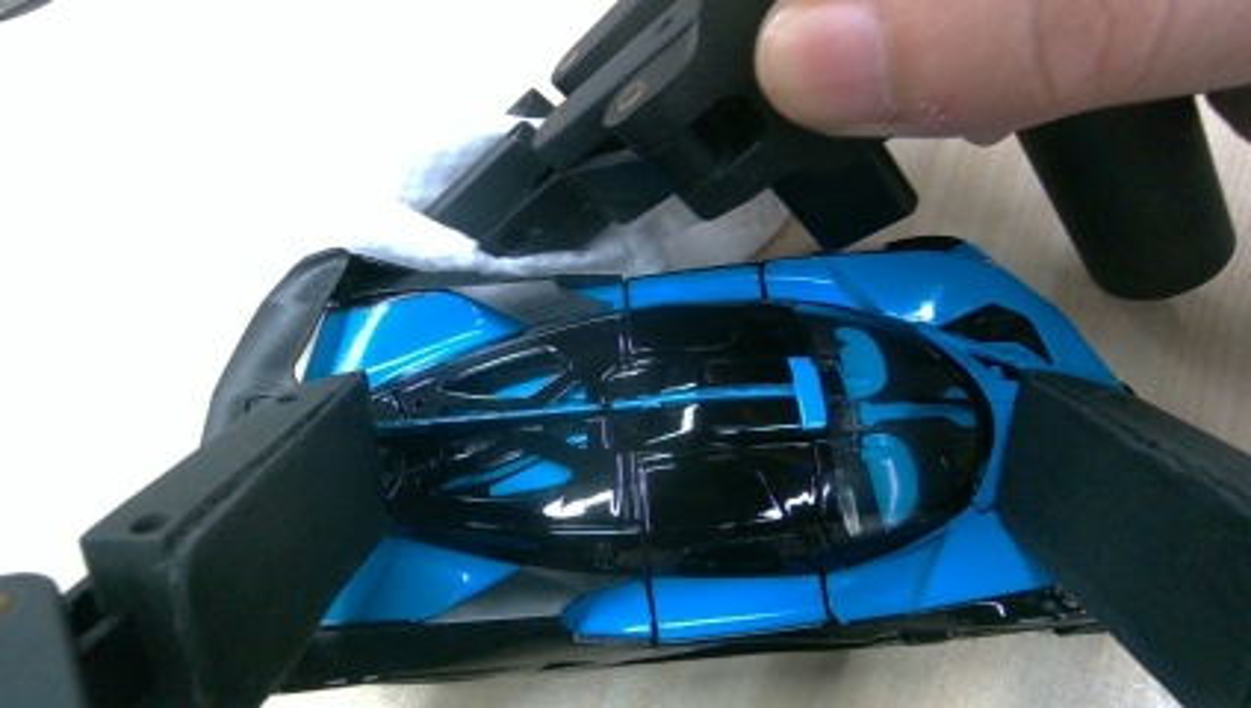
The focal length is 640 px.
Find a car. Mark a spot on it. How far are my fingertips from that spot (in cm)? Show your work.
Where the fingertips would meet: at (680, 396), depth ≈ 11.4 cm
Car: at (691, 449), depth ≈ 8.7 cm
Ahead = object depth - fingertip depth = 8.7 - 11.4 = -2.7 cm
Right of the fingertips ≈ -0.1 cm
Down from the fingertips ≈ 0.5 cm
Distance = sqrt(ahead^2 + right^2 + down^2) = sqrt((-2.7)^2 + (-0.1)^2 + 0.5^2) = 2.7 cm
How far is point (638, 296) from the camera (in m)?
0.103
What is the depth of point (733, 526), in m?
0.087
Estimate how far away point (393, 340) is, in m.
0.098
